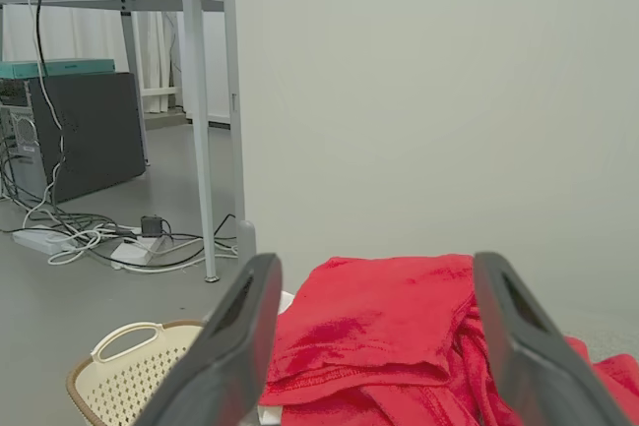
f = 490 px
Which vertical edge of the picture, left or right, is nearest to the perforated cream basket at column 114, row 381?
Left.

If the black computer box at column 93, row 97 were pushed a little toward the left edge of the frame, would it get farther from the centre?
Yes.

